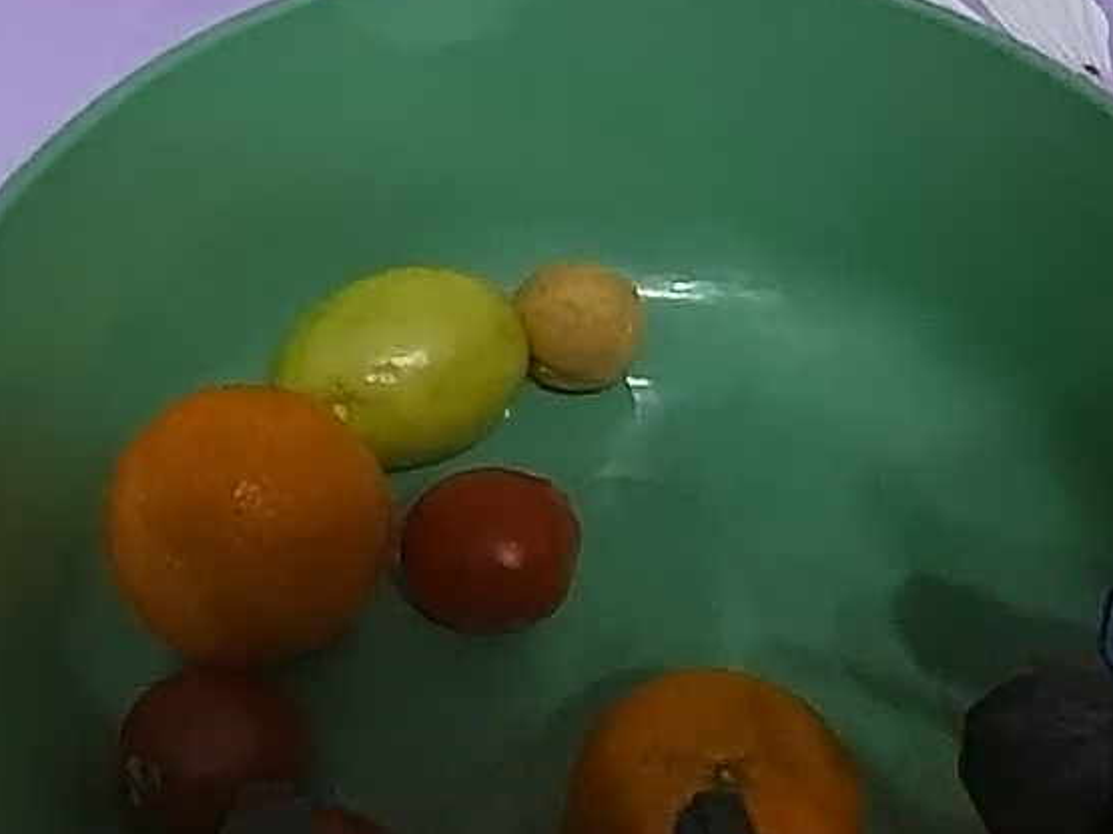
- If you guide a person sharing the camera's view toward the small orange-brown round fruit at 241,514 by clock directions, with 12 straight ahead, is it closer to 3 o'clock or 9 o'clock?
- 9 o'clock
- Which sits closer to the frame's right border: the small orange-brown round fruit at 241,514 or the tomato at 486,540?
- the tomato
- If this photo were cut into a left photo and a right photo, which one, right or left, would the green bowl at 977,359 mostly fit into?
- right
